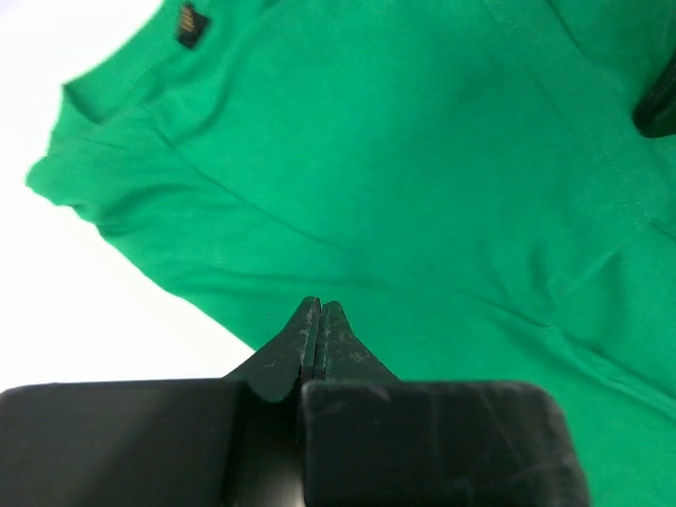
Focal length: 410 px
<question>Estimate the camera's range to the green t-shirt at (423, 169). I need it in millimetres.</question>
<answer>191 mm</answer>
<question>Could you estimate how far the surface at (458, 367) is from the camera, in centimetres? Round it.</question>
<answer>19 cm</answer>
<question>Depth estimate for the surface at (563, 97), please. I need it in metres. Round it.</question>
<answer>0.18 m</answer>
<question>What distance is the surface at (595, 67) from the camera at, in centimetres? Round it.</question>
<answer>18 cm</answer>
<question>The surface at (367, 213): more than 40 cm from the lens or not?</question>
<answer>no</answer>
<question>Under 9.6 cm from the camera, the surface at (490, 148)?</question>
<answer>no</answer>
